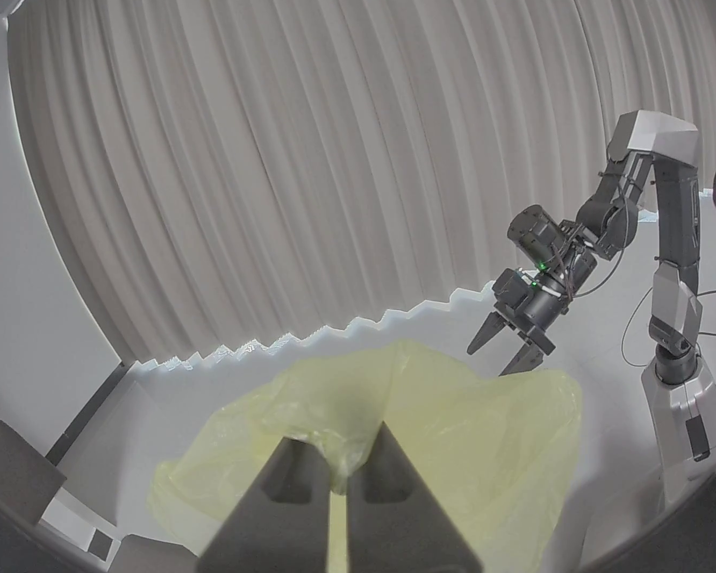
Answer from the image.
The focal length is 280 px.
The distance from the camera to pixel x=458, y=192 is 1240 millimetres.
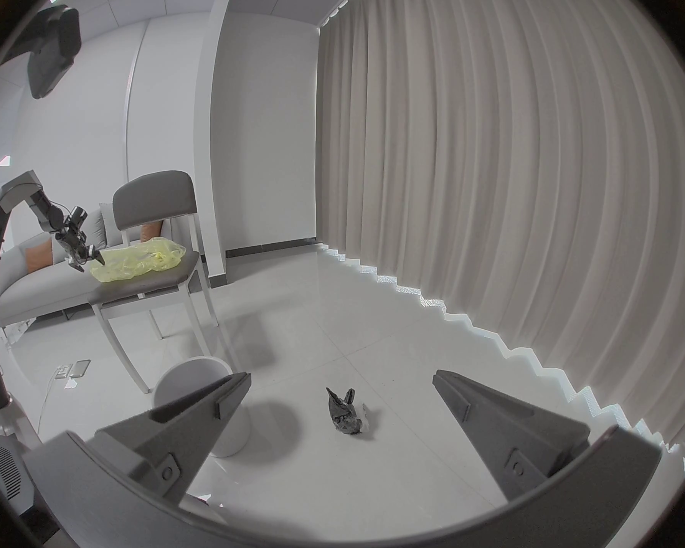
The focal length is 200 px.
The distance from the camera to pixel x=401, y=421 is 534 millimetres.
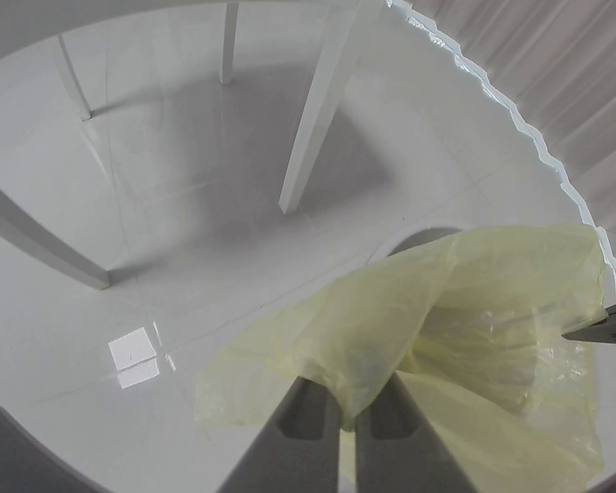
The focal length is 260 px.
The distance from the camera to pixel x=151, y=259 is 385 millimetres.
